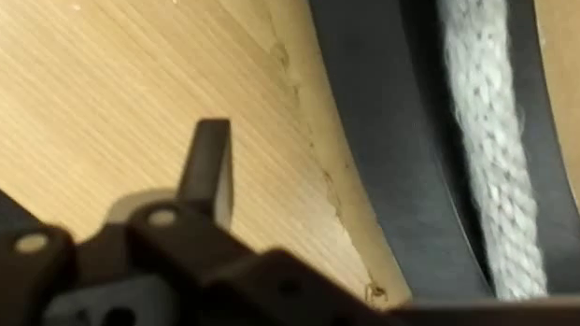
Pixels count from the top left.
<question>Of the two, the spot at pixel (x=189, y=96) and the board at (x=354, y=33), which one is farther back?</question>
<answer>the spot at pixel (x=189, y=96)</answer>
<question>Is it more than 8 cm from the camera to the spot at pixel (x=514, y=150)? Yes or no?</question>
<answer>yes</answer>
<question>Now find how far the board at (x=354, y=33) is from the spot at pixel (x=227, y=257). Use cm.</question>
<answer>10.8 cm</answer>
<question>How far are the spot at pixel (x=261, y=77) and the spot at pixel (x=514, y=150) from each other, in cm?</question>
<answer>11.6 cm</answer>
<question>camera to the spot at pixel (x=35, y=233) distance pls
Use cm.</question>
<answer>10.6 cm</answer>
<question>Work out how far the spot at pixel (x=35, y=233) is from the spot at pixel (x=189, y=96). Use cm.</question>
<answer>17.9 cm</answer>
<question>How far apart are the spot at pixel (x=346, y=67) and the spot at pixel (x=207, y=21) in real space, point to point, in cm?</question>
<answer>9.0 cm</answer>
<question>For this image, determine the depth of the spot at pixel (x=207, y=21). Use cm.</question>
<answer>26.7 cm</answer>
